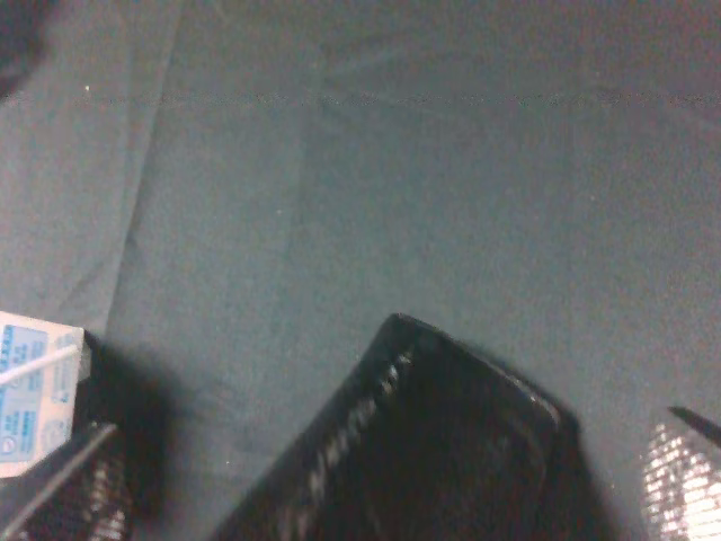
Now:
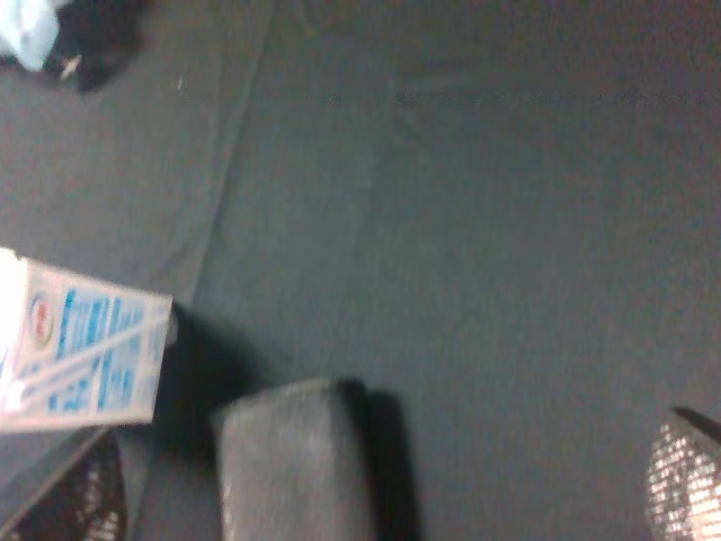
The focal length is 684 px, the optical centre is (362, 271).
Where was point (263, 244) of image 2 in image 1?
[183, 256]
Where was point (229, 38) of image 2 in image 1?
[138, 35]
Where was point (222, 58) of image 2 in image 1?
[131, 56]
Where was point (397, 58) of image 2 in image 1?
[320, 39]
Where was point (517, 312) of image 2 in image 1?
[471, 309]
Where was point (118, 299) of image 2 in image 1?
[9, 327]
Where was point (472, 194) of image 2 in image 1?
[412, 181]
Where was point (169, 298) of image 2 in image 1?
[80, 325]
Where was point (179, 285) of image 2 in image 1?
[92, 310]
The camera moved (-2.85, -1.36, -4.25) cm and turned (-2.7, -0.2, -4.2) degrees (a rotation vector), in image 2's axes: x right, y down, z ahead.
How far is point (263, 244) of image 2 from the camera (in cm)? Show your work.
In image 1: (183, 256)
Lens distortion: small
Without the rotation = (183, 256) rotated by (2.7, 0.2, 4.2) degrees = (188, 211)
Shift in x = 188 - 263 = -75 px
Pixels from centre = 188 - 362 = -174 px
Depth = (focal length * move right - pixels from centre * move ahead) / shift = (684 * (-2.85) - (-174) * (-4.25)) / (-75) = (-1949.4 - 739.5) / (-75) = -2688.9 / (-75) = 35.9 cm
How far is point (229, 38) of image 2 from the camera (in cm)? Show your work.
In image 1: (138, 35)
Lens distortion: small
Without the rotation = (138, 35) rotated by (2.7, 0.2, 4.2) degrees = (156, -17)
Shift in x = 156 - 229 = -73 px
Pixels from centre = 156 - 362 = -206 px
Depth = (focal length * move right - pixels from centre * move ahead) / shift = (684 * (-2.85) - (-206) * (-4.25)) / (-73) = (-1949.4 - 875.5) / (-73) = -2824.9 / (-73) = 38.7 cm
